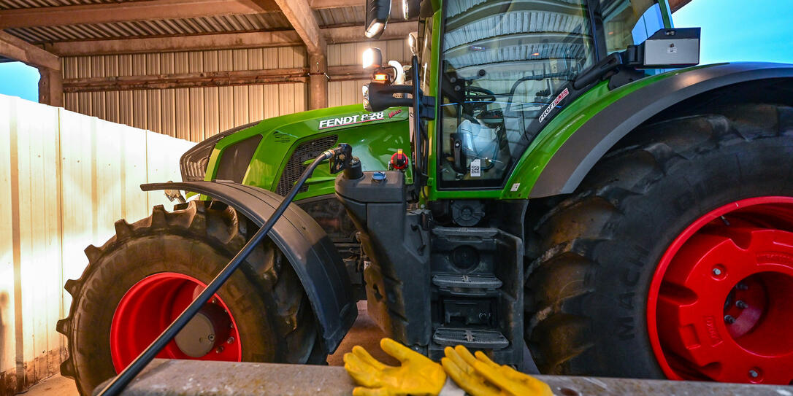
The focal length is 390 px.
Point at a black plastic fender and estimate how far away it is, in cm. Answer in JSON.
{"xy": [296, 249], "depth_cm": 221.5}
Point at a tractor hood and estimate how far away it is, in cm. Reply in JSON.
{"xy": [306, 141], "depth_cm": 314.2}
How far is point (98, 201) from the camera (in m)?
3.775
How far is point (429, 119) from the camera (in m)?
2.518
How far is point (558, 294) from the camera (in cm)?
209.6
